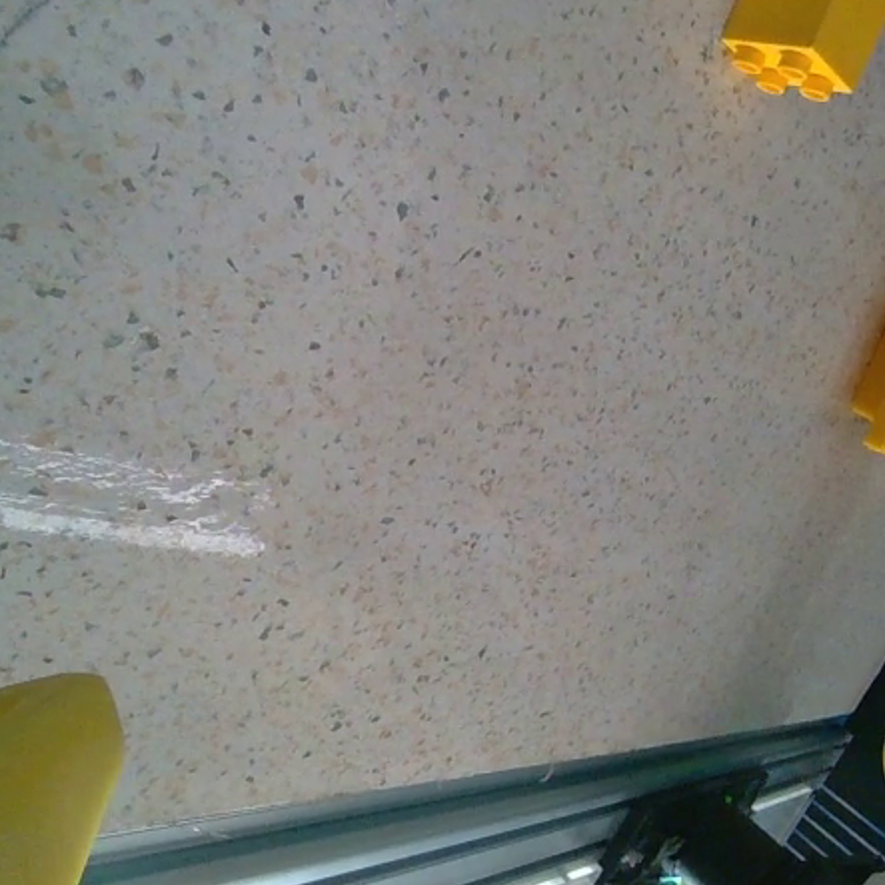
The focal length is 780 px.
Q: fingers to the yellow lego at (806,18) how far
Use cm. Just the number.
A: 21.5
